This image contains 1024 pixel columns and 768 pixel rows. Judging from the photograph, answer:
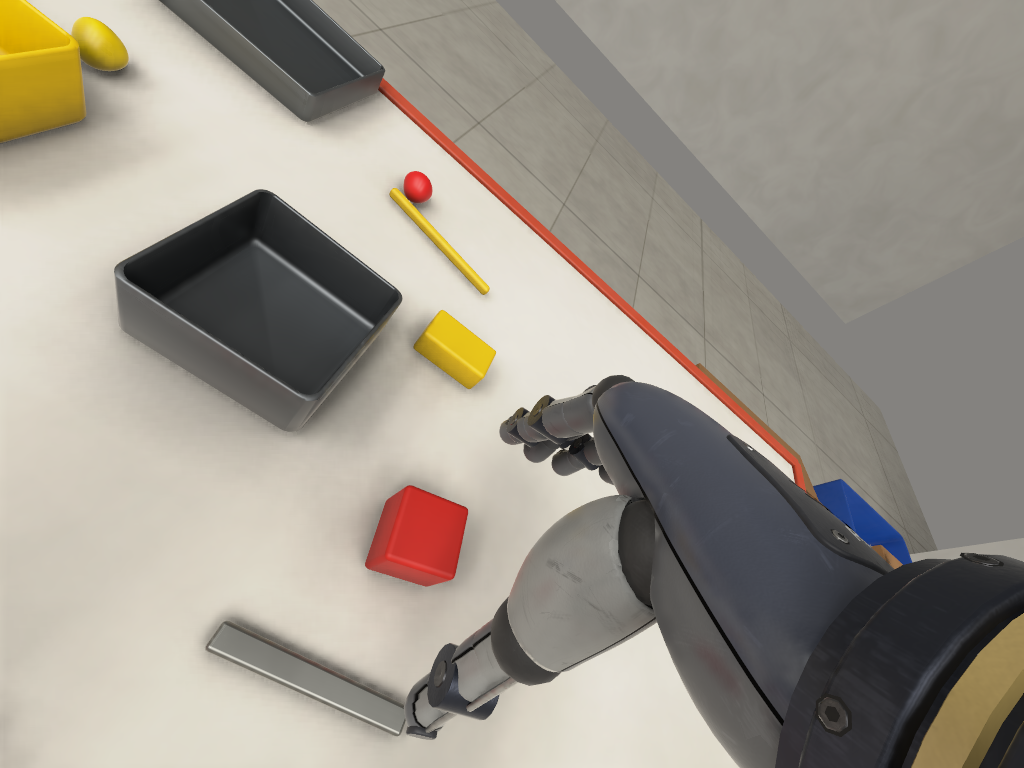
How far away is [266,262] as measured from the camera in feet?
0.899

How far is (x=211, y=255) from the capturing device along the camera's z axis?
24.5cm

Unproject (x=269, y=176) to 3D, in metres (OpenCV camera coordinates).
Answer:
(-0.175, -0.149, 0.311)

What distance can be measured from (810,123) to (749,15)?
1.226 metres

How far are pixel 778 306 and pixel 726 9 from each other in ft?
9.391

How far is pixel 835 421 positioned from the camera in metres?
3.535

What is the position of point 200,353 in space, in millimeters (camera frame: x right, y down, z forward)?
(-148, -14, 205)

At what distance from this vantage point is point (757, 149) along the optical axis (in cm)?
477.6

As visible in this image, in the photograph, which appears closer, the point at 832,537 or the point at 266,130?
the point at 832,537

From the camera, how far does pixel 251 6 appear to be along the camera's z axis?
1.239ft

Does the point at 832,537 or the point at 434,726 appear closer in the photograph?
the point at 832,537

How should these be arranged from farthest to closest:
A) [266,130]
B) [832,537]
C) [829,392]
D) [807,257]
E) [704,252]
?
[807,257] → [829,392] → [704,252] → [266,130] → [832,537]

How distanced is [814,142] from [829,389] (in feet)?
8.985

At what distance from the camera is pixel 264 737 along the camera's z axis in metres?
0.179

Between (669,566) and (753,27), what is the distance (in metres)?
5.788

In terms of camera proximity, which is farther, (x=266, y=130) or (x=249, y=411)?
(x=266, y=130)

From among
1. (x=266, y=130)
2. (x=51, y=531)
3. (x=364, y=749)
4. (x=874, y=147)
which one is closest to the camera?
(x=51, y=531)

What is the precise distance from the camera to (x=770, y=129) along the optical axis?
4623mm

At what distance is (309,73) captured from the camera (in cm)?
38.3

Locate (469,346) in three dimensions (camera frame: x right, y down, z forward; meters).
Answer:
(-0.031, -0.028, 0.319)

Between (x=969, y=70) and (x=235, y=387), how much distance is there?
20.799ft

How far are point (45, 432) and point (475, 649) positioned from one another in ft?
0.666

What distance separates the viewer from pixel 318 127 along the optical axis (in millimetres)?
364
